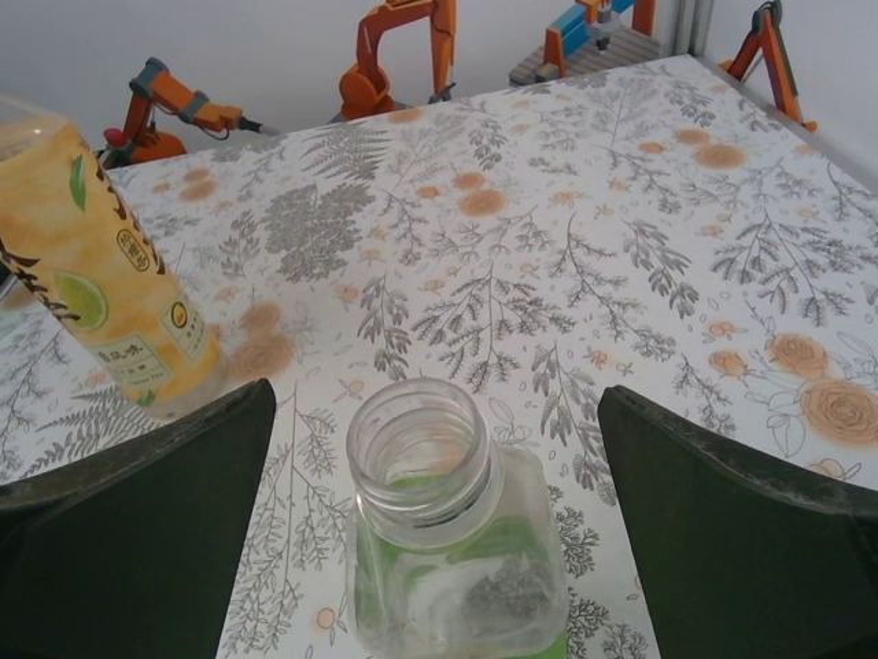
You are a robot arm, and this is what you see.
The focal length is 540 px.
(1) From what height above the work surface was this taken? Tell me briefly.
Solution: The camera is at 24.9 centimeters.
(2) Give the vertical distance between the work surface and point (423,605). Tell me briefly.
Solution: It's 11.7 centimeters up.
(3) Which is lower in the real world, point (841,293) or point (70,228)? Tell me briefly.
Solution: It's point (841,293).
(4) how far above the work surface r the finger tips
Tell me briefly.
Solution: The drop is 13.2 centimeters.
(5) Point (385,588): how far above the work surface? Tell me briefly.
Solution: Its height is 11.8 centimeters.
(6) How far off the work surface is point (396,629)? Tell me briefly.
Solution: It's 10.7 centimeters up.
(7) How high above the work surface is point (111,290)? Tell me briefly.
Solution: Its height is 10.1 centimeters.
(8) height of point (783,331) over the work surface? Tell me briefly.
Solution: It's 0.0 centimeters up.
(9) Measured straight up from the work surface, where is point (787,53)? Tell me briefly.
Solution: Its height is 2.7 centimeters.
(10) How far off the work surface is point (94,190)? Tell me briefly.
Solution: It's 14.4 centimeters up.
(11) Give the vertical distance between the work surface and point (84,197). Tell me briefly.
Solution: It's 14.5 centimeters up.
